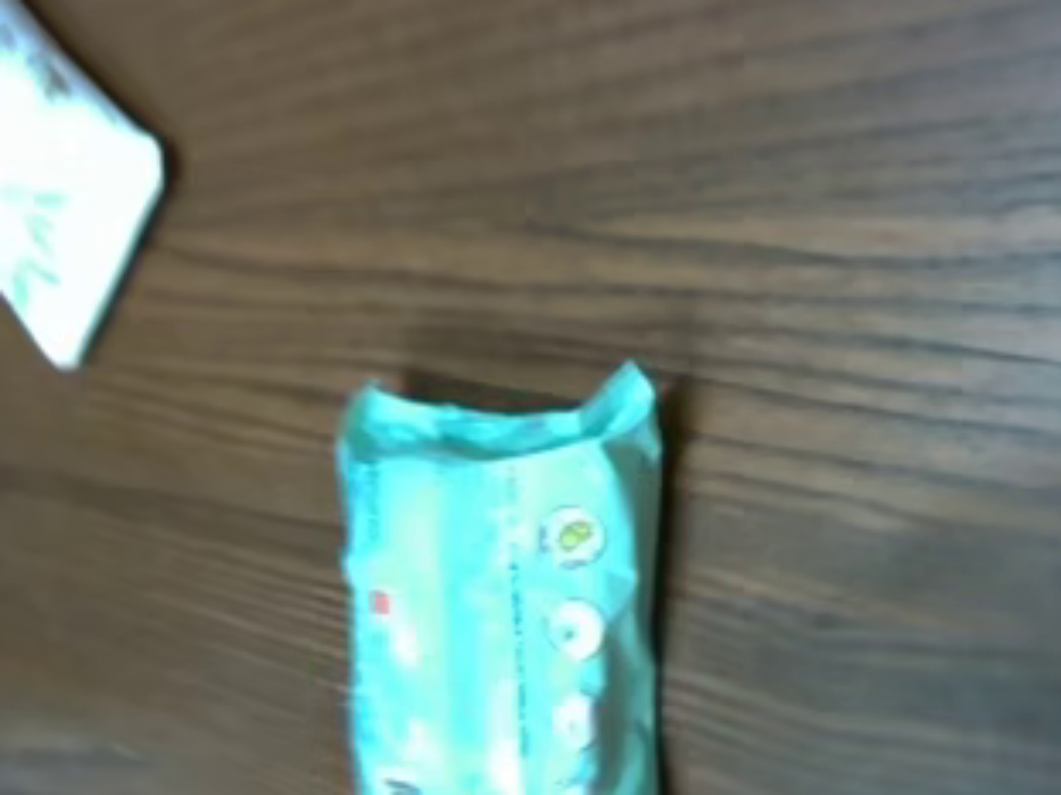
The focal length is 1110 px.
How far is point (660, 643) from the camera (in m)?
0.232
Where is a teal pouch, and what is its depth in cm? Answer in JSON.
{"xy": [499, 503], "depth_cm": 21.1}
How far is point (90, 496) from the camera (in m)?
0.343
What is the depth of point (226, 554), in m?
0.309
